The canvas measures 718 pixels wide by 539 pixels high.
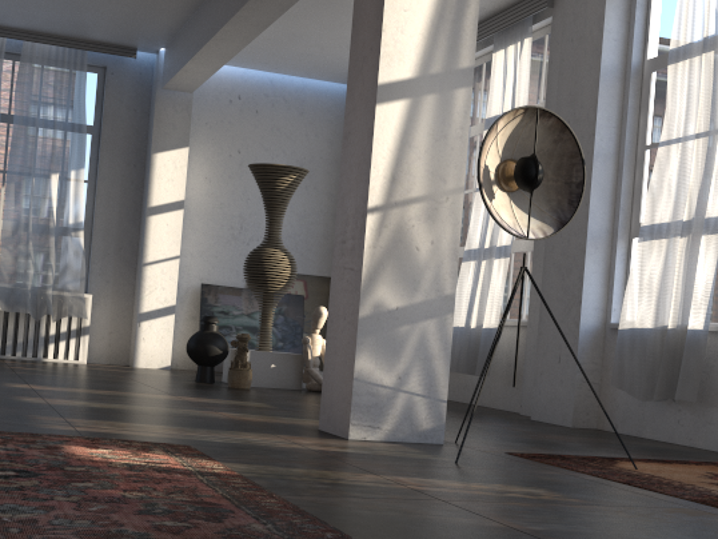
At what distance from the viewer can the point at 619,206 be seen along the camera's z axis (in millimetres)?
9554

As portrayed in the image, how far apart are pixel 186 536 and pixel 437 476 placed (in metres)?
2.13

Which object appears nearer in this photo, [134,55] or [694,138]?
[694,138]

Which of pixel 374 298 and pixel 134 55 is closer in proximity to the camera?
pixel 374 298

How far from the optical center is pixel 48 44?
1458 centimetres

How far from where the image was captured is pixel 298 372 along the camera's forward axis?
1221cm

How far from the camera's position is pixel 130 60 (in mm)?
15204

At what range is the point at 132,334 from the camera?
1497 cm

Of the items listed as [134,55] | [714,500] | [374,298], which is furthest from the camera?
[134,55]

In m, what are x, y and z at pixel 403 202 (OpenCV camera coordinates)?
(0.26, -0.38, 6.79)

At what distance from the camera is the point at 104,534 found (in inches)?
120

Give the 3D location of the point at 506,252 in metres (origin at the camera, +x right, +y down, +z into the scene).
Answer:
(1.40, -0.16, 11.26)

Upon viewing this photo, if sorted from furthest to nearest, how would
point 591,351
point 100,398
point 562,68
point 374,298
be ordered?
point 562,68 → point 591,351 → point 100,398 → point 374,298

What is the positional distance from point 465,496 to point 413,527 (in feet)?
2.92

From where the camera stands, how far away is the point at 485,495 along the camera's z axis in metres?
4.55

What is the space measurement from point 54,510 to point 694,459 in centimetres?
483

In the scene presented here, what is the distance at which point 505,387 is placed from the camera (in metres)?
11.4

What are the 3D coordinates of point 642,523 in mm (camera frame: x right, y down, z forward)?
(997, 893, 4099)

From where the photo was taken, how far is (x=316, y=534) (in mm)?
3322

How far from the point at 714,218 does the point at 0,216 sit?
9.36 meters

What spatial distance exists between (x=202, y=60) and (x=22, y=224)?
3180mm

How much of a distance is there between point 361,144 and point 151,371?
7.59 meters
